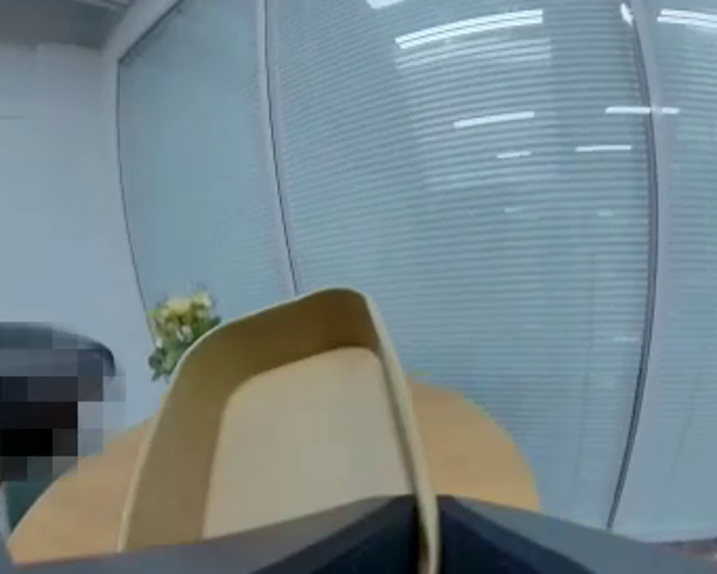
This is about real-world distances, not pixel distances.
The straight-line distance between the spot at x=480, y=533 and the spot at x=259, y=535 is 51 millimeters.
The spot at x=648, y=141 appears at a camera distance of 545 millimeters.
Going straight from the spot at x=648, y=141 to the spot at x=408, y=68 covers 632 millimeters.
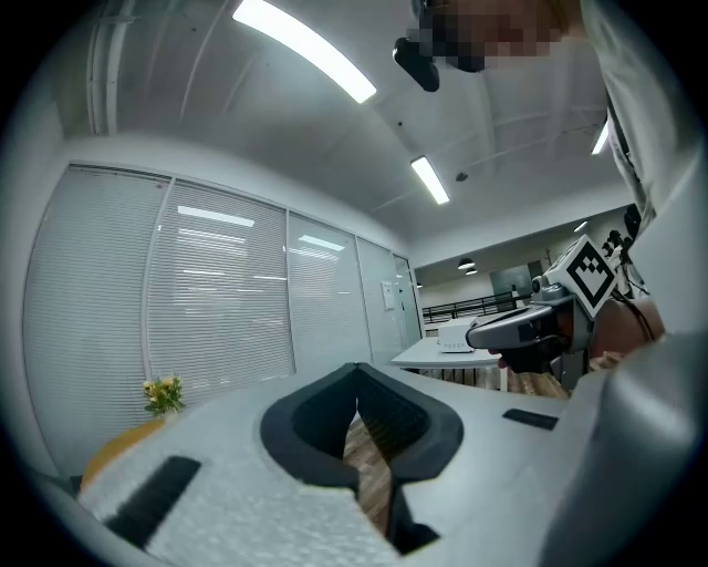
The straight-line distance between the spot at x=373, y=274 and the spot at x=233, y=360 is 2025 millimeters.
The spot at x=382, y=196 appears at a camera distance of 3269 millimeters.
Going straight from the spot at x=211, y=240 to the spot at x=382, y=196 covers 3192 millimeters.
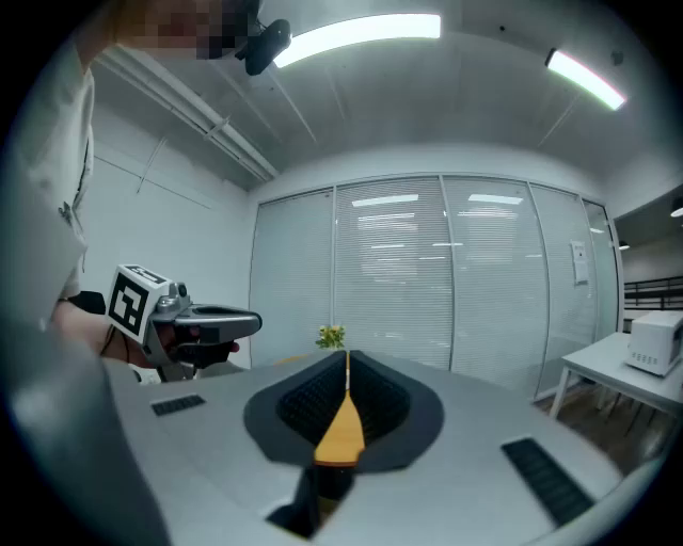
The straight-line distance between the spot at x=247, y=176 and the spot at x=415, y=220 is 2376 millimeters.
The spot at x=208, y=176 appears at a camera distance of 1441 millimeters.
Going straight from the spot at x=208, y=176 to the spot at x=334, y=307 covers 2142 millimeters.
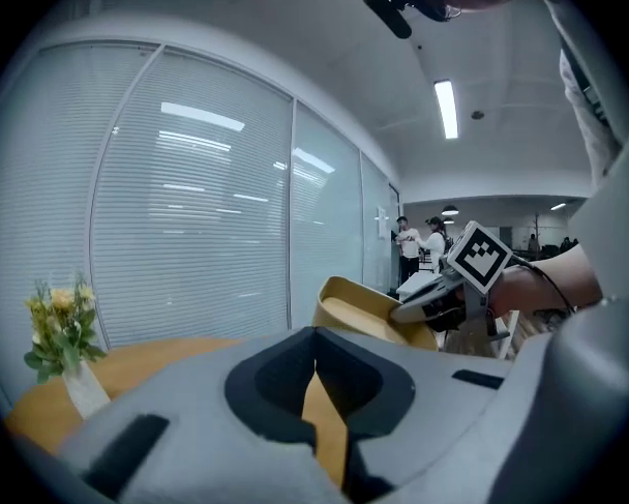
The straight-line distance between the spot at x=278, y=152 and the spot at x=315, y=264 is 864 millimeters.
The spot at x=315, y=264 appears at a camera distance of 1231 millimeters.
Going straight from the spot at x=396, y=129 to the spot at x=313, y=113 covers 2289 millimeters.
